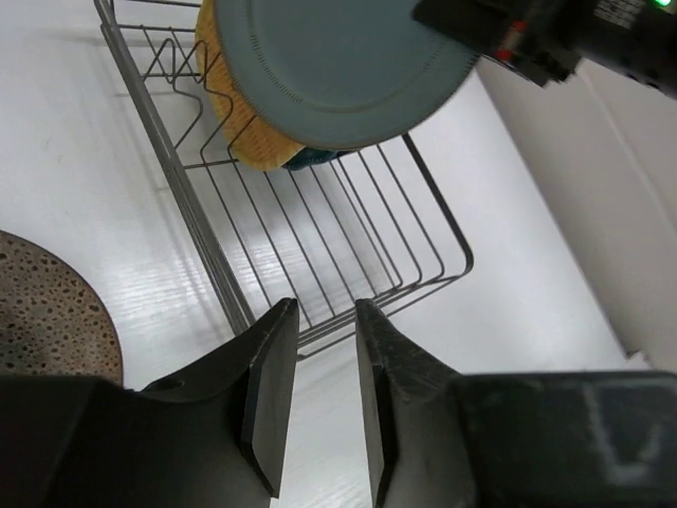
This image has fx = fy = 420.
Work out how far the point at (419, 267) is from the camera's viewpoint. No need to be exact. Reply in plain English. The camera sees the point at (419, 267) at a depth of 538mm.
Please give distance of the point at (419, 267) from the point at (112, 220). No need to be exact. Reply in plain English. Measured in 3D, the distance from the point at (419, 267) to the point at (112, 220) is 353mm.
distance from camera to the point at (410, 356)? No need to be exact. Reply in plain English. The scene depth at the point at (410, 356) is 91mm.
